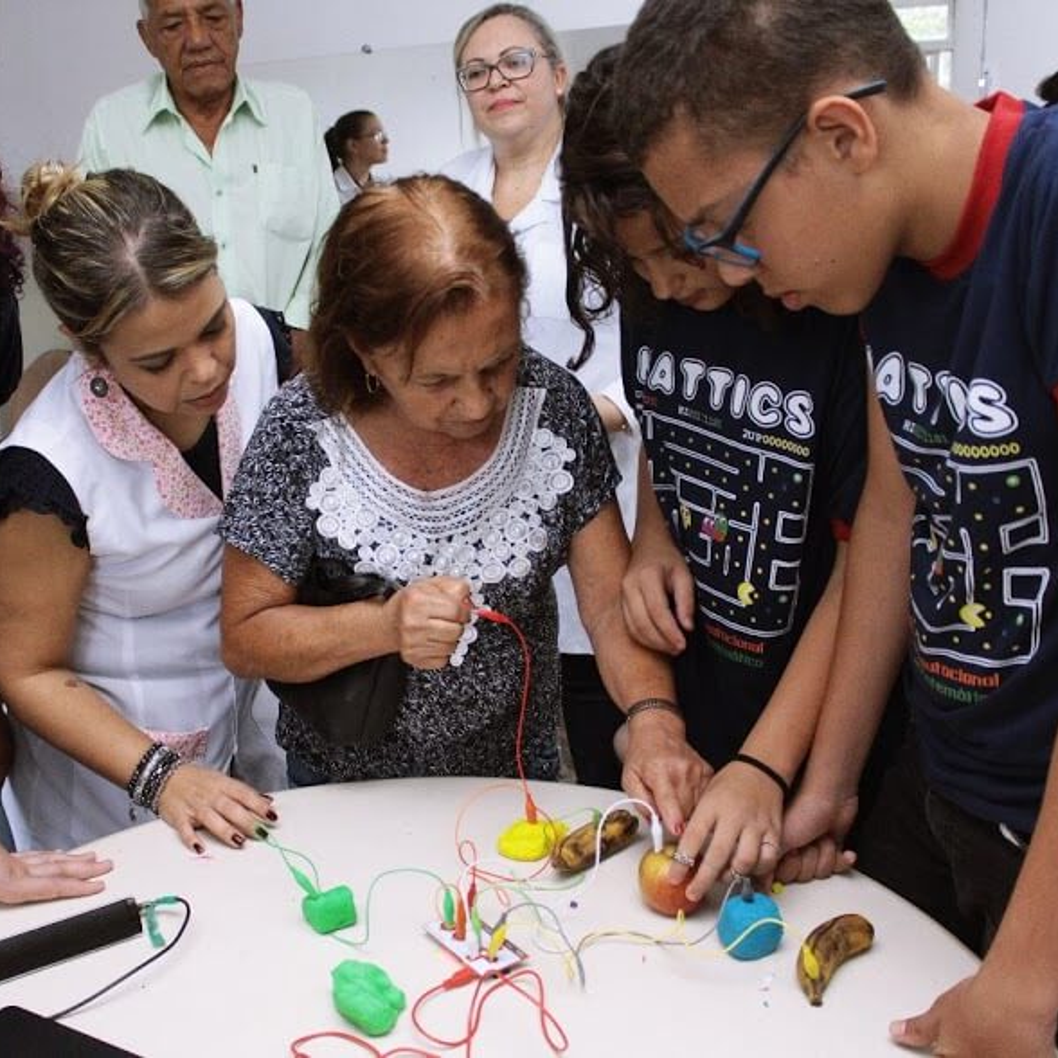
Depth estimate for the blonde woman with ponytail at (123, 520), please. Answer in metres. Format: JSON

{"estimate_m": 1.73}

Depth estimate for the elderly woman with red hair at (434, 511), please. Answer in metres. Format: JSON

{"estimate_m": 1.67}

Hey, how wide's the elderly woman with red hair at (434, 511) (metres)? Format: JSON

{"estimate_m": 0.38}

